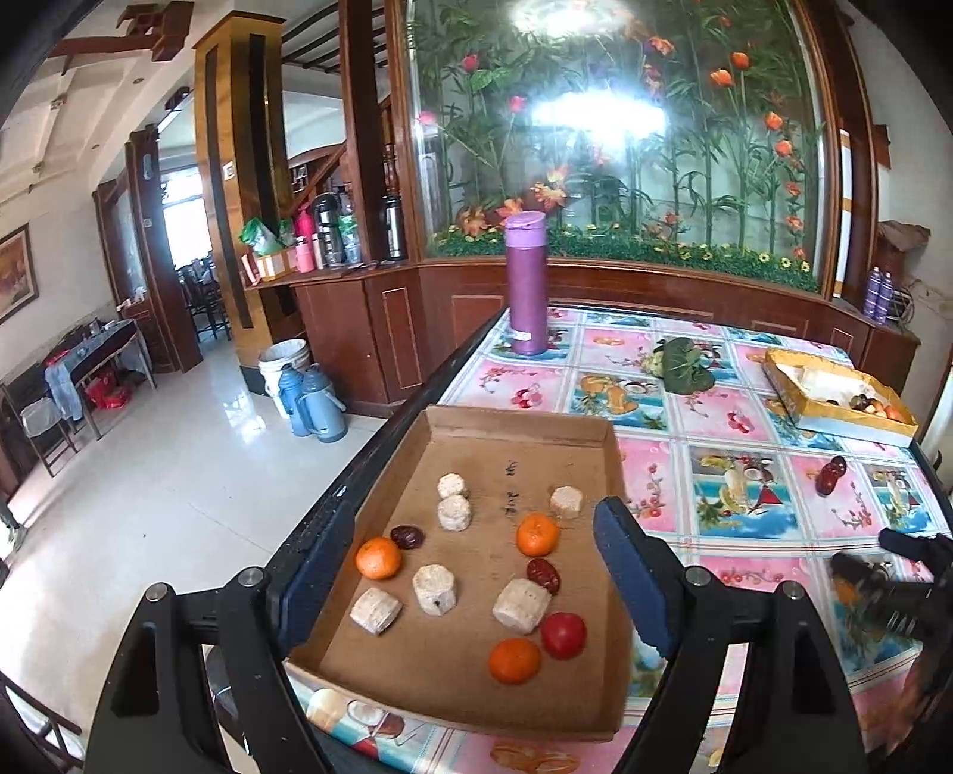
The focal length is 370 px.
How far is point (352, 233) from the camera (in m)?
1.548
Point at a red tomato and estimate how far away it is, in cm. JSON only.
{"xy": [563, 634], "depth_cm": 19.1}
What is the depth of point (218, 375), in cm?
254.2
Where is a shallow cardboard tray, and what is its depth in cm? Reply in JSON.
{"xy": [518, 428], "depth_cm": 39.7}
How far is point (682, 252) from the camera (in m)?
1.176
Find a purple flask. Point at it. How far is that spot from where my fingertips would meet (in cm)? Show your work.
Where the fingertips would meet: at (474, 496), depth ≈ 13.1 cm
Purple flask: at (526, 283), depth ≈ 53.0 cm
Ahead = object depth − fingertip depth = 53.0 − 13.1 = 39.9 cm
Right of the fingertips ≈ 7.9 cm
Down from the fingertips ≈ -21.2 cm
Straight-line distance = √(ahead² + right² + down²) = √(39.9² + 7.9² + (-21.2)²) = 45.9 cm
